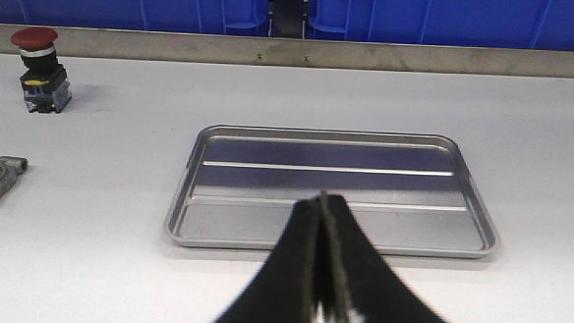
The Euclidean distance from the gripper fingertips to the button at (x=38, y=69) is 432 mm.
